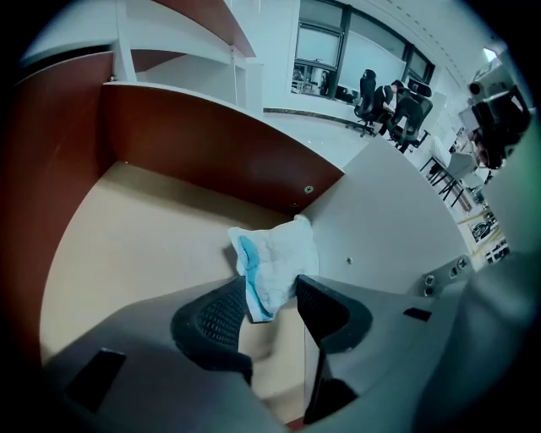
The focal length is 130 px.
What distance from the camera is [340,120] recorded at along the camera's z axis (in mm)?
2228

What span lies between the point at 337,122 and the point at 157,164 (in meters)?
3.317

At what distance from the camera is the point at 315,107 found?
211.4 centimetres

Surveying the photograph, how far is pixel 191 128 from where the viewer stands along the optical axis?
0.091 metres

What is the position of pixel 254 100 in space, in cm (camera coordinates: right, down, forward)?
(-16.4, -122.2, 108.9)

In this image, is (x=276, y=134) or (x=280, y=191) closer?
(x=276, y=134)

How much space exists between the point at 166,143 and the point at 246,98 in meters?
0.902

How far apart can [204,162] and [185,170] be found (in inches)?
1.08

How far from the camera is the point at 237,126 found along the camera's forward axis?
9.5 centimetres

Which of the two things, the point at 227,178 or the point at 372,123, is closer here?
the point at 227,178

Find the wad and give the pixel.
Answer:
(276, 260)

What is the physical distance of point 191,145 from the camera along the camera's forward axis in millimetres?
104

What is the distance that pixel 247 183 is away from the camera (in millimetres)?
151

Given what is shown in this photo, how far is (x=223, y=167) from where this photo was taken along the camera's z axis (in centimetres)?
12.9

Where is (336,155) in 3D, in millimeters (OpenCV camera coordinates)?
(759, -690, 1308)

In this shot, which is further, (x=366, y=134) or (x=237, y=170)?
(x=366, y=134)

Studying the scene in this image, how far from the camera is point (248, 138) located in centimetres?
10.5

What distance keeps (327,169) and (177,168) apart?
170 mm
